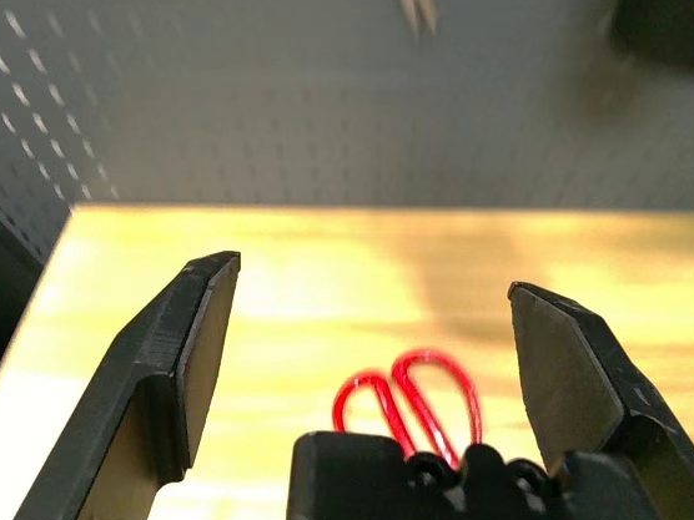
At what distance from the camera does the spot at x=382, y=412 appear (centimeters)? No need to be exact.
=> It's about 31 cm away.
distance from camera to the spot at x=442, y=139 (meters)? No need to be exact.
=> 0.34 m.
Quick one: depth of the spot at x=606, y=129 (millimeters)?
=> Around 329 mm.
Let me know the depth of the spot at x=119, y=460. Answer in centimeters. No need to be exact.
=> Maybe 7 cm.
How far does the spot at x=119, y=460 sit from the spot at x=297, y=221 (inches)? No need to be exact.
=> Around 13 in.
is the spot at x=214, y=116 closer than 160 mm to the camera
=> No
